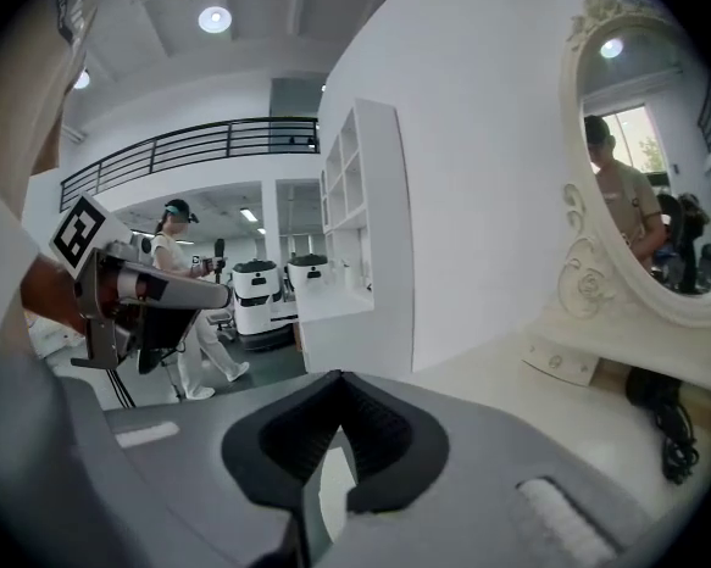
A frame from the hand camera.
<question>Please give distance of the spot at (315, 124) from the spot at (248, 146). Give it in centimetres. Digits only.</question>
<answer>125</answer>
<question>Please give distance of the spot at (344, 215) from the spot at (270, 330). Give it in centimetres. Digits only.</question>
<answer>154</answer>
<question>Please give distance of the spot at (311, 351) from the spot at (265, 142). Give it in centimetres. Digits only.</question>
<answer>340</answer>
